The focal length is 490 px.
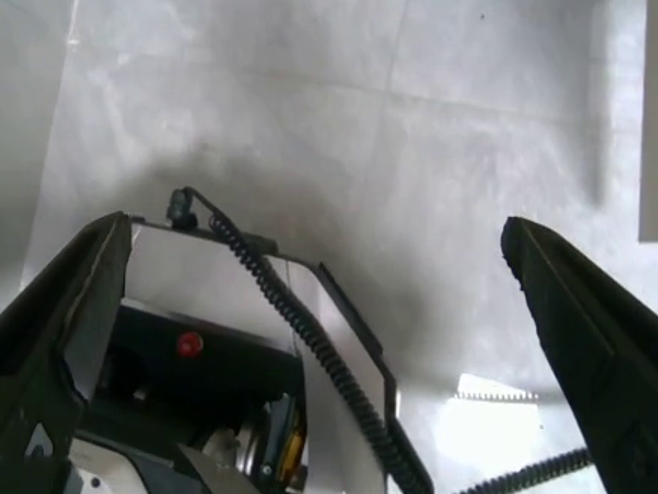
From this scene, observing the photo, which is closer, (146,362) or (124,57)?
(146,362)

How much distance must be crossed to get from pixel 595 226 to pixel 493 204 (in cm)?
13.5

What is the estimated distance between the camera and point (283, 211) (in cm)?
77.3

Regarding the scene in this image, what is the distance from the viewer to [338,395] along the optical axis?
1.679ft

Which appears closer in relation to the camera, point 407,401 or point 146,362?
point 146,362

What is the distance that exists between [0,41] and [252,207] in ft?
1.472

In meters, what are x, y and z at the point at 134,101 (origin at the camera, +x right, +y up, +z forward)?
(-0.328, 0.246, 0.804)

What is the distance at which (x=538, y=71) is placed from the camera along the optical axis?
2.372 ft

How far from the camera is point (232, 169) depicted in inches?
30.84

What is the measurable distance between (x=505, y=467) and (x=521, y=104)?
517 millimetres

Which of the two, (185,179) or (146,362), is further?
(185,179)

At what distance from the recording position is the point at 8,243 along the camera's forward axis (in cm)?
79.4

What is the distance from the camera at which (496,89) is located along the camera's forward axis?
731mm

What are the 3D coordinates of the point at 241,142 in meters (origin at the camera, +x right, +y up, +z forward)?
(-0.141, 0.168, 0.781)

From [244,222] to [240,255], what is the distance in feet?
0.896

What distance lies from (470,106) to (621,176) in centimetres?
22.2

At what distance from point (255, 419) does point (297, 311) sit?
0.426 feet

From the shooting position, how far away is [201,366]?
0.535m

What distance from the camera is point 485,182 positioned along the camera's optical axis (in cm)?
73.0

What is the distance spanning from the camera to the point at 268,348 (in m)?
0.523

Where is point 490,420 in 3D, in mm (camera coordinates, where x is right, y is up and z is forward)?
(228, -249, 731)
